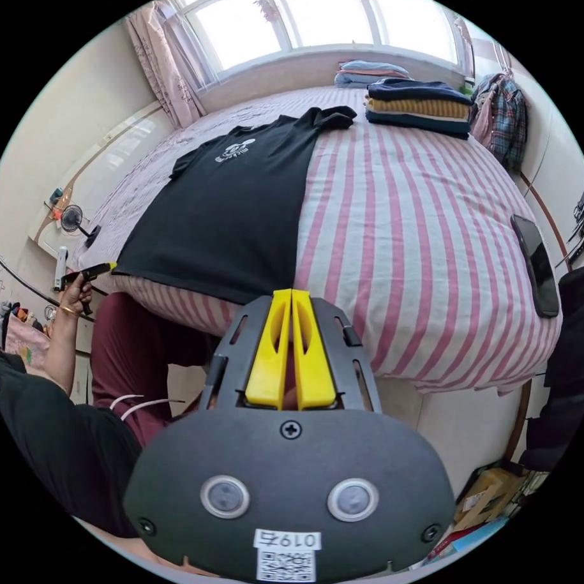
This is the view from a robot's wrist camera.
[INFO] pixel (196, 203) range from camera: 0.339m
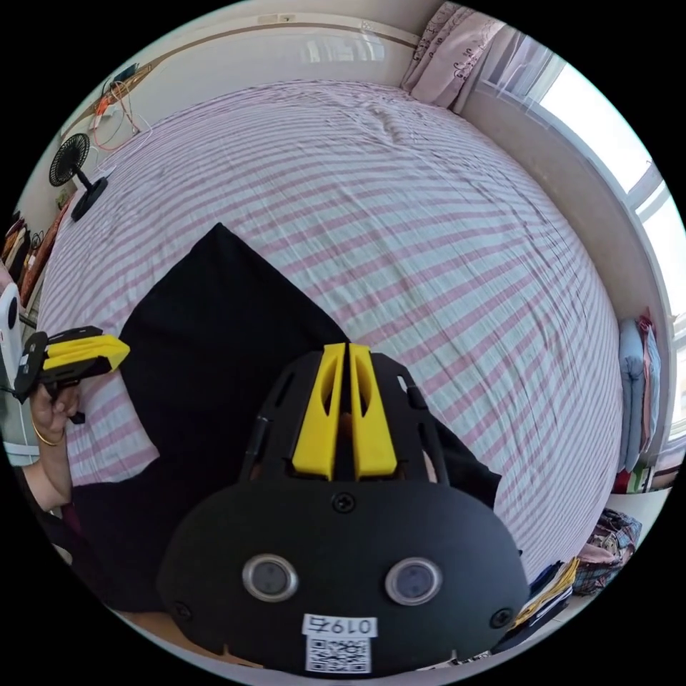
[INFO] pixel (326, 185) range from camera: 0.214m
